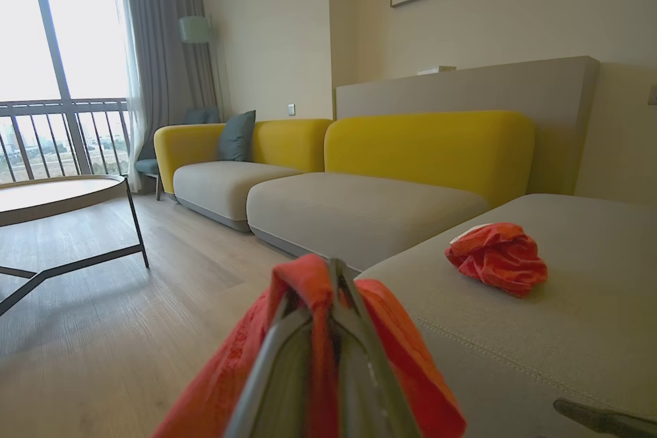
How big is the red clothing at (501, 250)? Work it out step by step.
Actual span ~ 10.9 cm
Edge pixels: (487, 284), (513, 223)
Span in pixels = sqrt((513 - 487)**2 + (284 - 223)**2) = 66 px
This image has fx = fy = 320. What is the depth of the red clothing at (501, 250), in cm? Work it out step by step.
Distance = focal length * actual span / span in pixels = 320 * 10.9 / 66 = 52.8 cm
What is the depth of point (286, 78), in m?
2.698
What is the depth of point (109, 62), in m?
3.011
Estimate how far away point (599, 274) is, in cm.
59.0
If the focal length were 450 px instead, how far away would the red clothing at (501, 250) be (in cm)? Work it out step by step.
Distance = focal length * actual span / span in pixels = 450 * 10.9 / 66 = 74.3 cm
